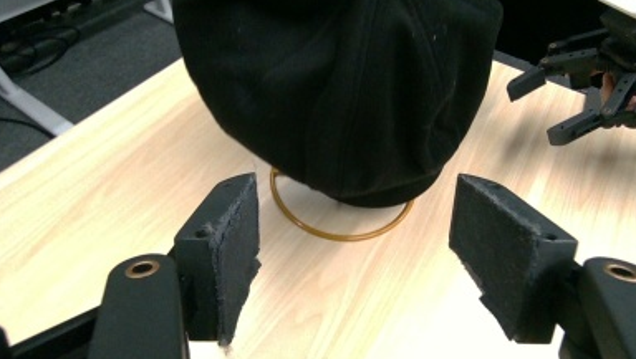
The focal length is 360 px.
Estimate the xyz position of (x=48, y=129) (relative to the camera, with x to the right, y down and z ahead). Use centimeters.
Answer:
(-93.1, -17.2, 125.1)

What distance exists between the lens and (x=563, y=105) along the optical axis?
0.475m

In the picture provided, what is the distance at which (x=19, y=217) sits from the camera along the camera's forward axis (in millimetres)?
360

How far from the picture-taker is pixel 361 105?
0.194 meters

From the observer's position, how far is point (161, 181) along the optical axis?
1.278 ft

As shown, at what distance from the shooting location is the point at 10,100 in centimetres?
134.4

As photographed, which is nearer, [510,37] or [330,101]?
[330,101]

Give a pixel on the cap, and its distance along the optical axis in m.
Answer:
[338,78], 0.191 m

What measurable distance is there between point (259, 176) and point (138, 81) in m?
1.324

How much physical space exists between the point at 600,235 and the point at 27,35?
217.2 centimetres

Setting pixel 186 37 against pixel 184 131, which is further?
pixel 184 131

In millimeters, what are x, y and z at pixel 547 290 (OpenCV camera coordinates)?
(45, 22, 70)

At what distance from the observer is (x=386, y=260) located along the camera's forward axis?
34.2 centimetres

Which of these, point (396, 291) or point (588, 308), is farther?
point (396, 291)

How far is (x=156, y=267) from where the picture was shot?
65mm

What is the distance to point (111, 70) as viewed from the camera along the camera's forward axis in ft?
4.945

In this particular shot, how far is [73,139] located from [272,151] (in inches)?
12.76

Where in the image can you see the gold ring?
[338,230]

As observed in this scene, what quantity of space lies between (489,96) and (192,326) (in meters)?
0.505
